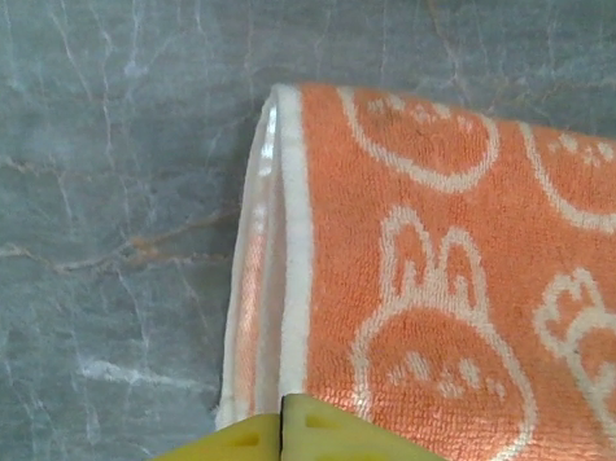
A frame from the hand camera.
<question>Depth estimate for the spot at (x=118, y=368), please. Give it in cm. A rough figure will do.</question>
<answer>Roughly 16 centimetres.</answer>
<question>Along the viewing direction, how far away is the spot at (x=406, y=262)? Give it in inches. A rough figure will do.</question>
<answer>Roughly 5 inches.</answer>
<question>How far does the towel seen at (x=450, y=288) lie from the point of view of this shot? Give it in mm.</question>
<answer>Roughly 124 millimetres.</answer>
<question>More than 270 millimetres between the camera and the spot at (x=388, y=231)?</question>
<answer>No.</answer>
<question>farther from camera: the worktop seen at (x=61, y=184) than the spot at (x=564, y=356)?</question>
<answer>Yes.</answer>
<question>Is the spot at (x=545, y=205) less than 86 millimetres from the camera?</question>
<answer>No.</answer>
